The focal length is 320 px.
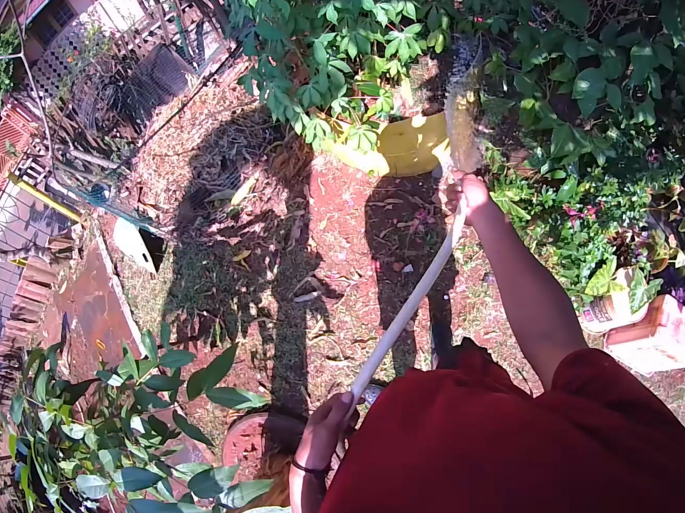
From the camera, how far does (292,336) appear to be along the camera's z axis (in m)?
1.573

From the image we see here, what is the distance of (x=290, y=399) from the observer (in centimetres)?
151.1

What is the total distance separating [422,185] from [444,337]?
32.02 inches

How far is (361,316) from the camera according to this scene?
5.105ft

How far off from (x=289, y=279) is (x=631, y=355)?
1.905 metres

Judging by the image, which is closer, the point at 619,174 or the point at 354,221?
the point at 619,174

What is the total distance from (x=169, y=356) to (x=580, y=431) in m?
0.810

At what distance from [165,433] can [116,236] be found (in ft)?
4.849

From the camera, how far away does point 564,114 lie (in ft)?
3.225

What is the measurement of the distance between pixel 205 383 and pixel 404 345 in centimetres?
97.5

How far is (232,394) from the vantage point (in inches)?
30.44

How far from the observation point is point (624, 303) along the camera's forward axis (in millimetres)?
1004

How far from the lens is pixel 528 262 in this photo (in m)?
0.406

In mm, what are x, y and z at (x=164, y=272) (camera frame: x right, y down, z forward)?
(-1142, 77, 1819)

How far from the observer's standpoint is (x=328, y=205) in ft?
5.738

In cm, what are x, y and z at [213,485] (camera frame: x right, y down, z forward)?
(-34.1, 53.9, 59.0)

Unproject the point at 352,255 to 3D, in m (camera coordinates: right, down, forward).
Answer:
(0.052, -0.004, 1.657)

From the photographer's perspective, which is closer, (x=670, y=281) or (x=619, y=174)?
(x=619, y=174)

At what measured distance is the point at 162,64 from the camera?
1.736 meters

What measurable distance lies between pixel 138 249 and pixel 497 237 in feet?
6.247
